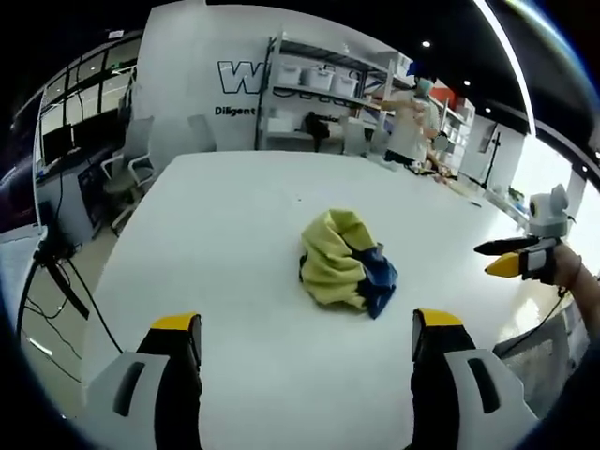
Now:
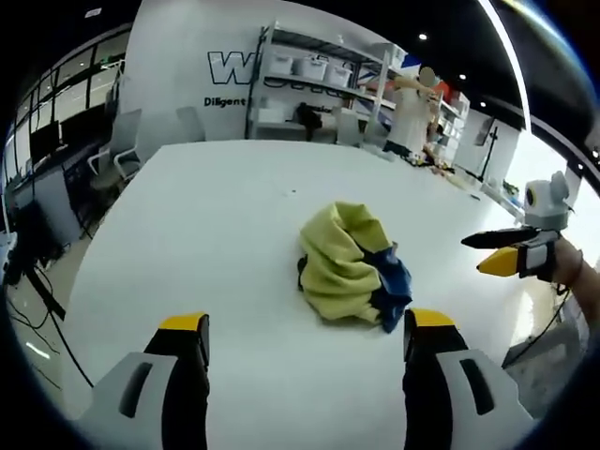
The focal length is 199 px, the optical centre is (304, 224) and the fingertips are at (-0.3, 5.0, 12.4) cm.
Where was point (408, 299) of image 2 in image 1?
[389, 289]
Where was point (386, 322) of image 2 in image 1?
[371, 308]
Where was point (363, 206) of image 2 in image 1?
[352, 213]
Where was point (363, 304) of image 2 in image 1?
[350, 292]
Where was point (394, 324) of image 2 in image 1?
[378, 311]
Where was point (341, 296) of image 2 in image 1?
[332, 285]
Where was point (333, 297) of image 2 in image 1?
[326, 286]
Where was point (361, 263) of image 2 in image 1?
[349, 258]
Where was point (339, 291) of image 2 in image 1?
[331, 280]
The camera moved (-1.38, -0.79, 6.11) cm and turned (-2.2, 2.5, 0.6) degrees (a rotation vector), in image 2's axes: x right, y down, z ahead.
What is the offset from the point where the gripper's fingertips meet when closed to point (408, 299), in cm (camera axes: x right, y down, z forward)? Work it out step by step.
In image 1: (389, 289)
Lens distortion: too large to triangulate
Depth by eye ≈ 20.9 cm
Right of the camera ≈ 12.8 cm
Down from the camera ≈ 9.3 cm
From the fingertips = (right, down, depth) - fingertips = (12.8, 9.3, 20.9) - (-0.3, 5.0, 12.4) = (13.1, 4.3, 8.5) cm
Between the fingers? no
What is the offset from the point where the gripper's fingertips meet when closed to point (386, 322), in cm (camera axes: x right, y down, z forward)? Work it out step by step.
In image 1: (371, 308)
Lens distortion: too large to triangulate
Depth by eye ≈ 21.6 cm
Right of the camera ≈ 10.5 cm
Down from the camera ≈ 12.4 cm
From the fingertips = (right, down, depth) - fingertips = (10.5, 12.4, 21.6) - (-0.3, 5.0, 12.4) = (10.8, 7.4, 9.2) cm
Between the fingers? no
